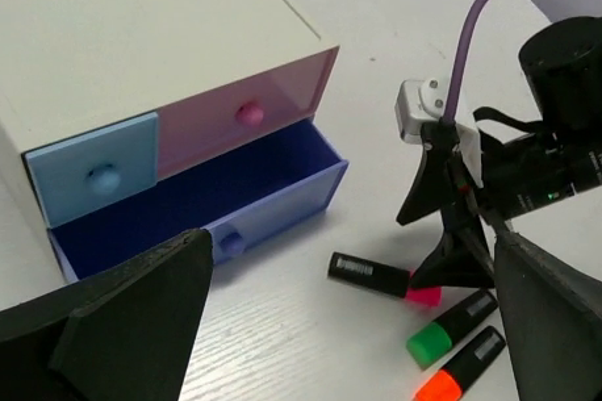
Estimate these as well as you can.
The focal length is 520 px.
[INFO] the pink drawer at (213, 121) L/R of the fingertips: Left.
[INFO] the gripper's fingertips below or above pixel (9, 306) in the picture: Above.
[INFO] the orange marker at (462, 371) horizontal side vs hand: Right.
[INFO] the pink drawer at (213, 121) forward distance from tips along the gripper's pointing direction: 18.7 centimeters.
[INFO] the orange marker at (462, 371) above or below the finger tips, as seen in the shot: Below.
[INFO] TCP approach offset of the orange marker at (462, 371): 7.3 centimeters.
